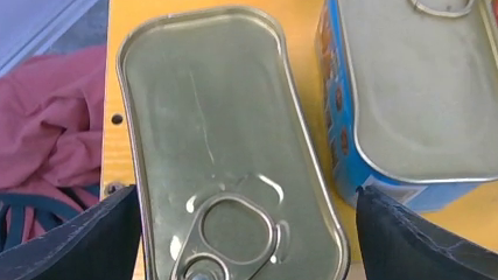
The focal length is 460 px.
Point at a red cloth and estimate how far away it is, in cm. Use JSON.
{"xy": [26, 137], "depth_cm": 47.2}
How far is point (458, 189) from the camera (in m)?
0.145
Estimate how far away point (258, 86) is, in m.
0.141
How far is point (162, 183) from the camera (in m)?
0.132
